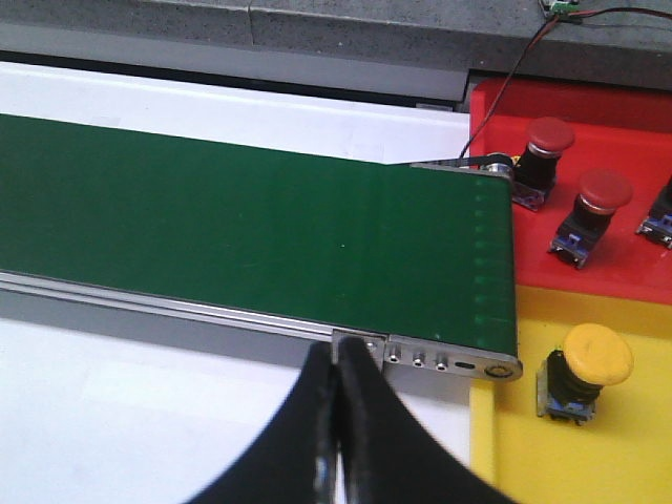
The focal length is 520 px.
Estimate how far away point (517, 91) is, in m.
0.521
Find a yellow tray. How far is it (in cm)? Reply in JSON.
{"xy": [614, 459], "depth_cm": 32.7}
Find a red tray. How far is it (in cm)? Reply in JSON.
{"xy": [622, 126], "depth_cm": 52.6}
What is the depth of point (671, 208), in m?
0.411
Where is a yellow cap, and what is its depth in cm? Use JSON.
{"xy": [599, 356], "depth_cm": 29.3}
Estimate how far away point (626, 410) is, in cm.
34.7
